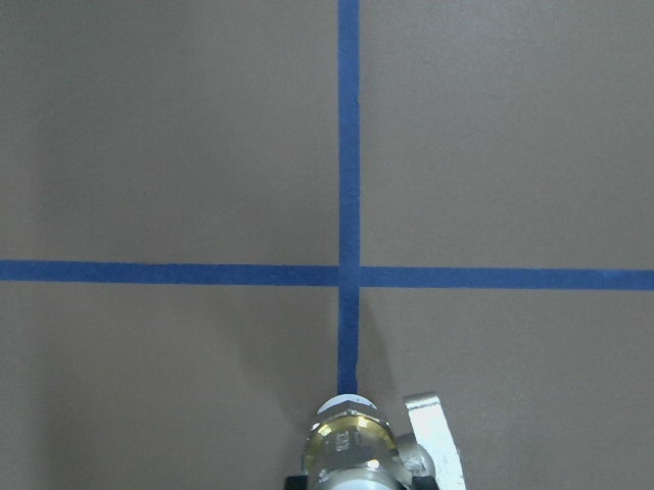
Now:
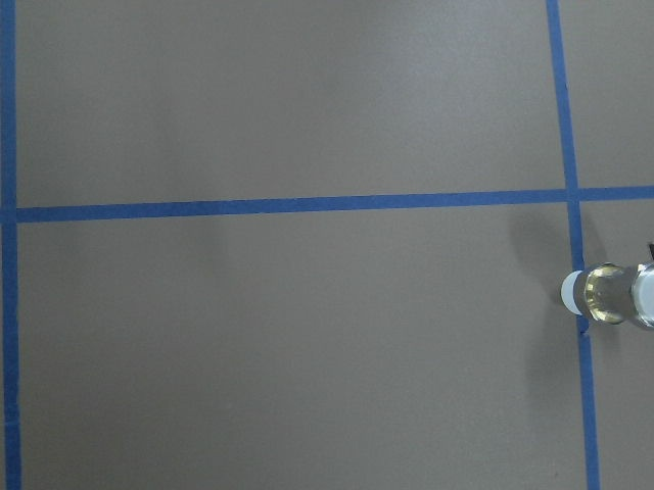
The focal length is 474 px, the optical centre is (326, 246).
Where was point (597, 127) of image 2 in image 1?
[403, 169]
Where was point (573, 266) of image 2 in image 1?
[340, 386]
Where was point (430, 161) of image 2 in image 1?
[125, 213]
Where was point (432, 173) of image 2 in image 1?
[127, 230]
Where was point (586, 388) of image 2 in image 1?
out of view
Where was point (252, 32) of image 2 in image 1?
out of view
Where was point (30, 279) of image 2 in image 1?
out of view
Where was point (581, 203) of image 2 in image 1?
[364, 290]
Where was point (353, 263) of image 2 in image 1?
[1, 358]
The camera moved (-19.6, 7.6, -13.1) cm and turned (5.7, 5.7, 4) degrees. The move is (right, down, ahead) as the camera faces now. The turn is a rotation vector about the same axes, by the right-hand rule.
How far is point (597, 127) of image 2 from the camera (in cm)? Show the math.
Match in image 1: (403, 169)
Lens distortion: small
Corrected for the turn = (403, 169) rotated by (-5.7, -5.7, -4) degrees = (351, 214)
Parallax in x = 351 - 597 = -246 px
Pixels from centre = 351 - 326 = 25 px
Depth = (focal length × move right - pixels from centre × move ahead) / parallax = (474 × (-19.6) - 25 × (-13.1)) / (-246) = (-9290.4 - (-327.5)) / (-246) = -8962.9 / (-246) = 36.4 cm
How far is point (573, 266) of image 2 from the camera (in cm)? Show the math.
Match in image 1: (340, 386)
Lens distortion: small
Corrected for the turn = (340, 386) rotated by (-5.7, -5.7, -4) degrees = (304, 439)
Parallax in x = 304 - 573 = -269 px
Pixels from centre = 304 - 326 = -22 px
Depth = (focal length × move right - pixels from centre × move ahead) / parallax = (474 × (-19.6) - (-22) × (-13.1)) / (-269) = (-9290.4 - 288.2) / (-269) = -9578.6 / (-269) = 35.6 cm
